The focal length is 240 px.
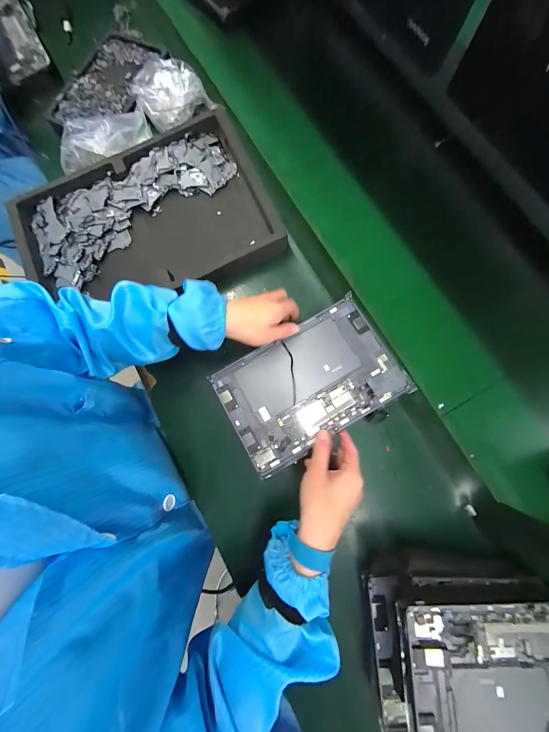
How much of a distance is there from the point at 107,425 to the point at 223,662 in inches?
11.02

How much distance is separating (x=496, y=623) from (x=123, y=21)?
1213mm

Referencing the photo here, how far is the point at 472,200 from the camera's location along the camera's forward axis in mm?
481

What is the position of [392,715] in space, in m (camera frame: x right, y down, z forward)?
(0.144, 0.425, 0.286)

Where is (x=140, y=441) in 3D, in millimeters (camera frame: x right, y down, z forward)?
(-182, 102, 319)

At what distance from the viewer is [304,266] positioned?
415 mm

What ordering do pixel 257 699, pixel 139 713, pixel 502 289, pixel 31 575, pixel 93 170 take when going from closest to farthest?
pixel 31 575, pixel 139 713, pixel 257 699, pixel 93 170, pixel 502 289

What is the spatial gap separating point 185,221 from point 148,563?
0.500 m

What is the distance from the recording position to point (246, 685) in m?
0.228

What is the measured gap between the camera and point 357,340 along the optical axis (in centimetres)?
36.3

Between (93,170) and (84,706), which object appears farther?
(93,170)

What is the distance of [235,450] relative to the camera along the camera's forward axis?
1.518 ft

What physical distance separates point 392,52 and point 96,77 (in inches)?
23.59

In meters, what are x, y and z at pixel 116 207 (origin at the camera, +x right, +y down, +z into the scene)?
(-0.280, -0.281, 0.417)

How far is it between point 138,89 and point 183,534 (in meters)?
0.762

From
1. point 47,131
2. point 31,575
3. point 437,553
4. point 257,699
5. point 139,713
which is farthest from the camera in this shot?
point 47,131

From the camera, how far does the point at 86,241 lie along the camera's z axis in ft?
1.342

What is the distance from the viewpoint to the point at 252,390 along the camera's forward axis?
0.362 meters

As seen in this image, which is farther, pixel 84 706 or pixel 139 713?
pixel 139 713

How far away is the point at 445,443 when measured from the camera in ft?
1.186

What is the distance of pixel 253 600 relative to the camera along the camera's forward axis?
0.879 ft

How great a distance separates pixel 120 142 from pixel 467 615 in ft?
2.739

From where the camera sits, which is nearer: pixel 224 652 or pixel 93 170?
pixel 224 652
